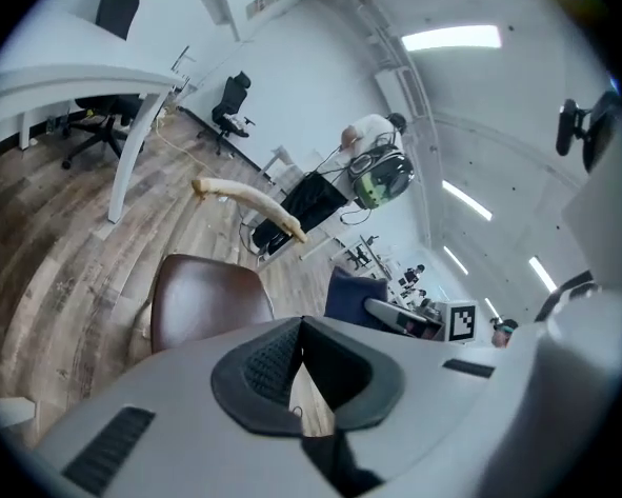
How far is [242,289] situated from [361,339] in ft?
1.705

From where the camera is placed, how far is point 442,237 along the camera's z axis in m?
4.447

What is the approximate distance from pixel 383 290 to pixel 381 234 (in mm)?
4660

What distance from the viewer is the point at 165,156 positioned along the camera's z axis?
0.974 m

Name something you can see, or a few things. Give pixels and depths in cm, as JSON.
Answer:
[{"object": "cloth", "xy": [350, 294], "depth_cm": 26.6}, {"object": "seat", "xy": [203, 304], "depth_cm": 37.0}]

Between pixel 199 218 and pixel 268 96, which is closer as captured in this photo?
pixel 199 218

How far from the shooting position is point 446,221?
3953 mm

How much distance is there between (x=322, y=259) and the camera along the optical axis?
2.740m

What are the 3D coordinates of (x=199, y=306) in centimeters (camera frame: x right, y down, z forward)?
(-29.4, 15.9, 35.6)

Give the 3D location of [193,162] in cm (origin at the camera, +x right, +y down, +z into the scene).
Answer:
(-122.3, -89.9, 127.6)

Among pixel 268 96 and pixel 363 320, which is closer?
pixel 363 320

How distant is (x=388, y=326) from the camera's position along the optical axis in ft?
0.784

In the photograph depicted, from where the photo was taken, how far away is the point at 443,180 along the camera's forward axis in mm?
2695

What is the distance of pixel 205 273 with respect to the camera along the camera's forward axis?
427mm

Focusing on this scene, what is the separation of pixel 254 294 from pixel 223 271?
0.138m

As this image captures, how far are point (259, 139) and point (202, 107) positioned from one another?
1136 mm

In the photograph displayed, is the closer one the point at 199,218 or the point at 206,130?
the point at 199,218

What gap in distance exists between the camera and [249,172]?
8.003ft
